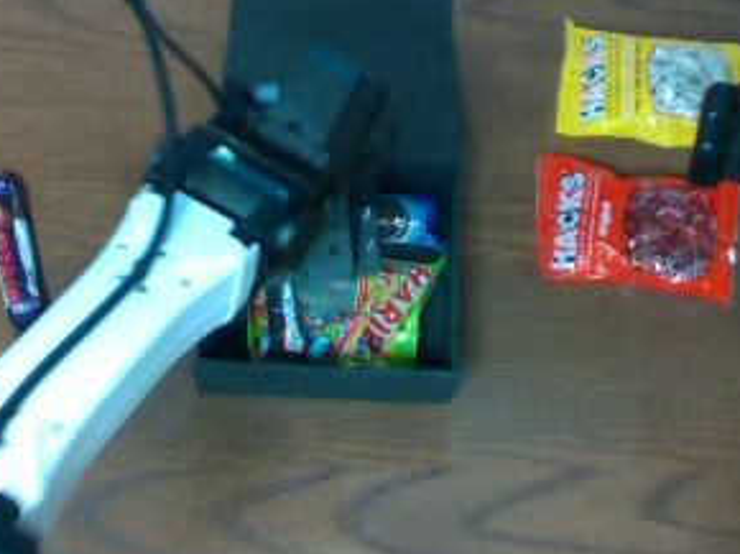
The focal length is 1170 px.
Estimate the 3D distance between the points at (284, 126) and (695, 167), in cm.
30.0
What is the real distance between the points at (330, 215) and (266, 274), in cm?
16.8
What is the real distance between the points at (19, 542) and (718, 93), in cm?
55.0
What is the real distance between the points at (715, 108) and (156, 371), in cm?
43.6
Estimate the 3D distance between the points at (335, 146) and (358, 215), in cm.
12.8
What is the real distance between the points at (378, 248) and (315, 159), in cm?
15.6
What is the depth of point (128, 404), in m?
0.52
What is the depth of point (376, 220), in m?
0.77
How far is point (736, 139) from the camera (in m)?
0.74
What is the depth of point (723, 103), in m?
0.76
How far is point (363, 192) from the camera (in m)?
0.77
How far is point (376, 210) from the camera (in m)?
0.77
